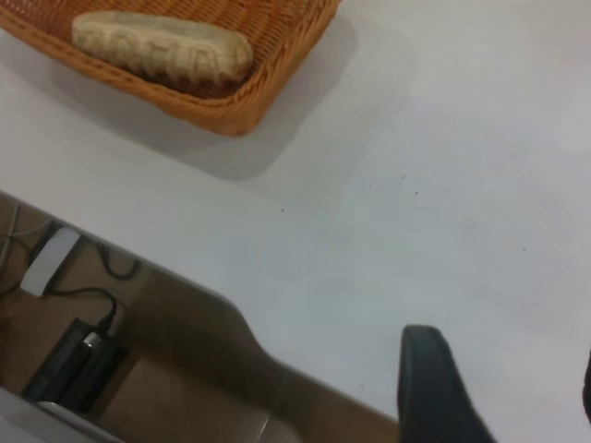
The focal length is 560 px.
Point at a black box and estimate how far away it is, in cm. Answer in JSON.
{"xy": [74, 365], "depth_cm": 107.8}
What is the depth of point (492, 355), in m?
0.397
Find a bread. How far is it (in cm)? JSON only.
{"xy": [162, 46], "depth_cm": 42.1}
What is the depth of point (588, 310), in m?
0.408
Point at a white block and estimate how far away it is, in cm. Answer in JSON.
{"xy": [51, 262], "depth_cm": 121.0}
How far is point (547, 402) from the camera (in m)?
0.385
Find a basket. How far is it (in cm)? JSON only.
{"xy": [277, 69], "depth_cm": 38.5}
